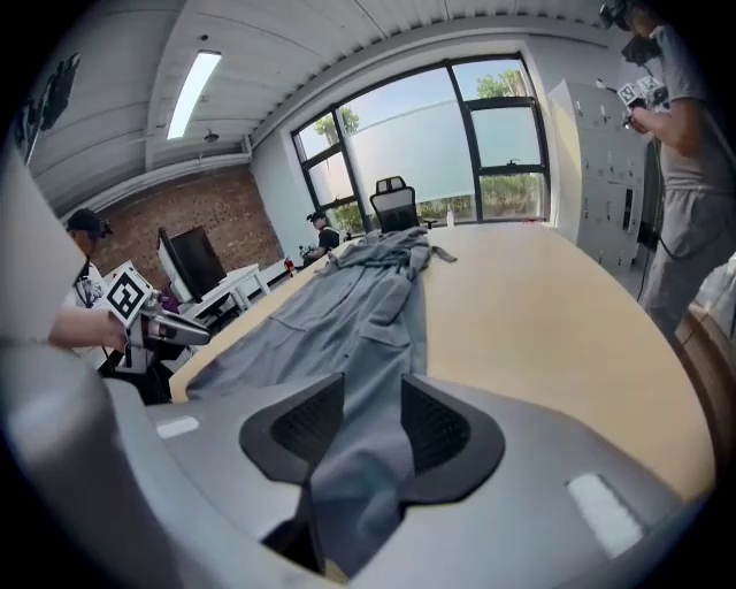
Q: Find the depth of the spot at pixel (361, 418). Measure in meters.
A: 0.17 m
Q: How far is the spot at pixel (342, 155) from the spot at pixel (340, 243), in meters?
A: 1.44 m
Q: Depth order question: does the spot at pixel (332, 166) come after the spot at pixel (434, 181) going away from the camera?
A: Yep
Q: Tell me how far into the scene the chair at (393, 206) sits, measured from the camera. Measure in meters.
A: 1.83 m
